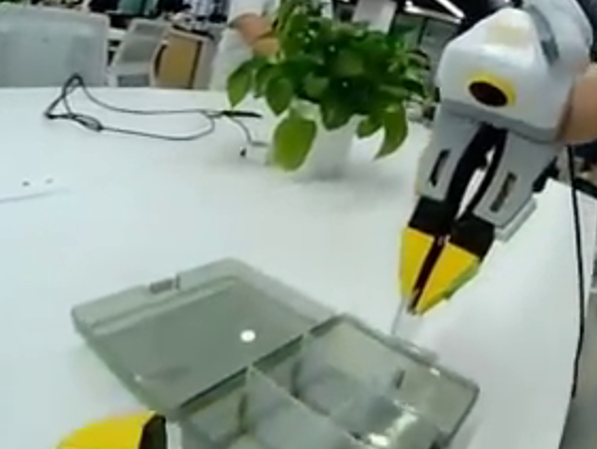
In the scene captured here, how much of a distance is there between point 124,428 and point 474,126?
0.25 metres

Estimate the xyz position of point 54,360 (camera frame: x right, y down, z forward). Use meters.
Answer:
(-0.174, 0.091, 0.268)

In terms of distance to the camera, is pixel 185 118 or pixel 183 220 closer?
pixel 183 220

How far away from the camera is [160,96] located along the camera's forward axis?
113.0 cm

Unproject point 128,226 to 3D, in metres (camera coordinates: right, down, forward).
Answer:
(-0.187, 0.002, 0.466)

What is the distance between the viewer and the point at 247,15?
1.43 metres

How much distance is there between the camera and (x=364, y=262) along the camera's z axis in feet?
1.72

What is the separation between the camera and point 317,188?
2.415 feet

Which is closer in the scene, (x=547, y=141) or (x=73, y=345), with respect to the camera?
(x=547, y=141)

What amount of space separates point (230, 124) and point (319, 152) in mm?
339

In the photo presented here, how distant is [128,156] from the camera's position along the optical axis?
65.8 cm

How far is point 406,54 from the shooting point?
0.70 m

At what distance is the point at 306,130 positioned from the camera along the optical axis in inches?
27.64

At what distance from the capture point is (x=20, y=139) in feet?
2.01

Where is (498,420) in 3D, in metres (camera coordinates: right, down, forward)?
(0.151, 0.158, 0.305)

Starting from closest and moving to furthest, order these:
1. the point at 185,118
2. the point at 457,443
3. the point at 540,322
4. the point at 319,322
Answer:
1. the point at 457,443
2. the point at 319,322
3. the point at 540,322
4. the point at 185,118

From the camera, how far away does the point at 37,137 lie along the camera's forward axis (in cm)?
63.7

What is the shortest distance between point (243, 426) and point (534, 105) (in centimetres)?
25.5

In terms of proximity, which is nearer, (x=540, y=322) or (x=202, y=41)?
(x=540, y=322)

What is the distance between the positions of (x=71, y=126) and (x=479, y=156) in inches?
28.15

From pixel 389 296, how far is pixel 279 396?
0.25m

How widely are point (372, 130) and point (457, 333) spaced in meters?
0.43

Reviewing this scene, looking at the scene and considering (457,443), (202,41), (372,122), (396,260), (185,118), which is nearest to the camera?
(457,443)
